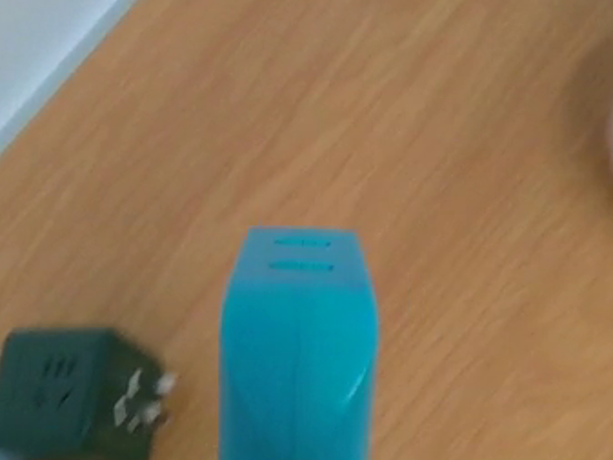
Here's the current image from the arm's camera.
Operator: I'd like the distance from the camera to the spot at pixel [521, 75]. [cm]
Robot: About 37.0 cm
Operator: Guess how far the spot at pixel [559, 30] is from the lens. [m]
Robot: About 0.376 m
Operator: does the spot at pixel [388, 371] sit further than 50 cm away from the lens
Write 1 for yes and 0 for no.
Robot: 0
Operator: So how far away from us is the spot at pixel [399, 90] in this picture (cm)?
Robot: About 38.9 cm
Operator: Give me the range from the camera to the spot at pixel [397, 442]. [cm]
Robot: About 30.2 cm
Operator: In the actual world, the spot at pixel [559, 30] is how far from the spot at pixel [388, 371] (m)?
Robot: About 0.200 m
